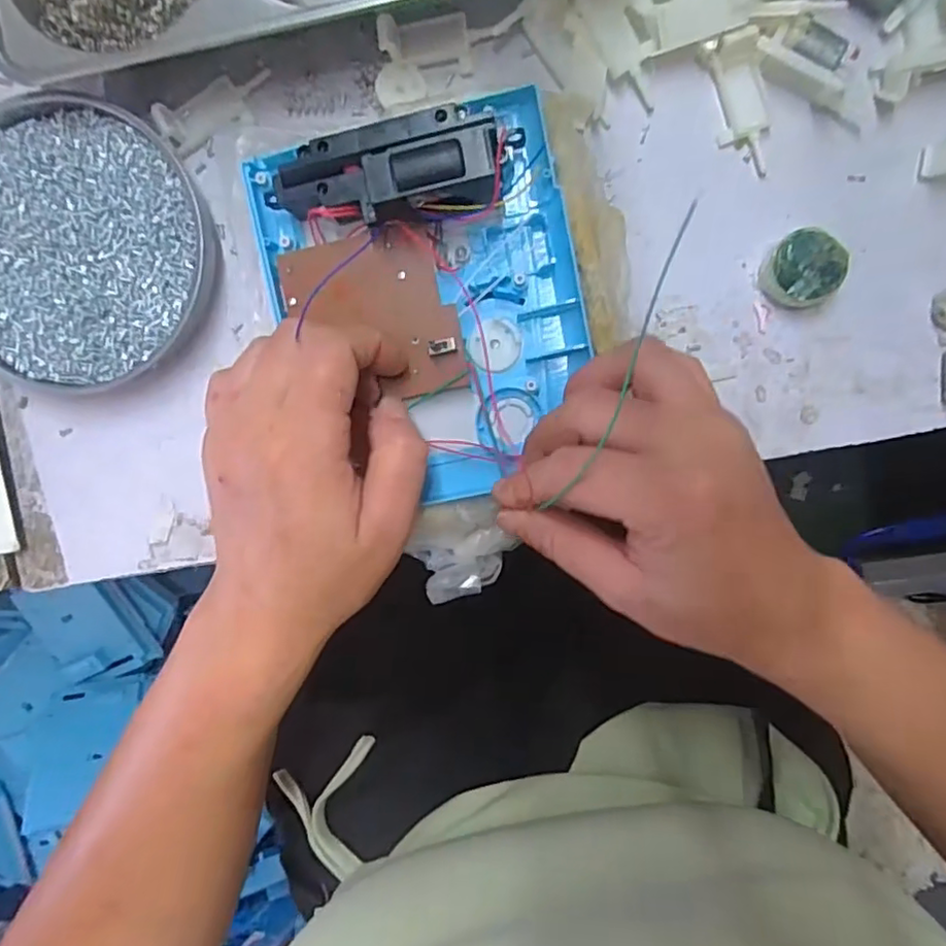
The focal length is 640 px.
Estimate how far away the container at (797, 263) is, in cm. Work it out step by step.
Opposite edges: (759, 269), (848, 269)
Real size: about 4.1 cm
Apparent size = 848 - 759 = 89 px
Depth = focal length * real size / apparent size = 640 * 4.1 / 89 = 29.5 cm
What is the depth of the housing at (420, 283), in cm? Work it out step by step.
Opposite edges: (383, 118), (478, 495)
Real size: about 16.3 cm
Apparent size = sqrt((478 - 383)^2 + (495 - 118)^2) = 389 px
Depth = focal length * real size / apparent size = 640 * 16.3 / 389 = 26.8 cm
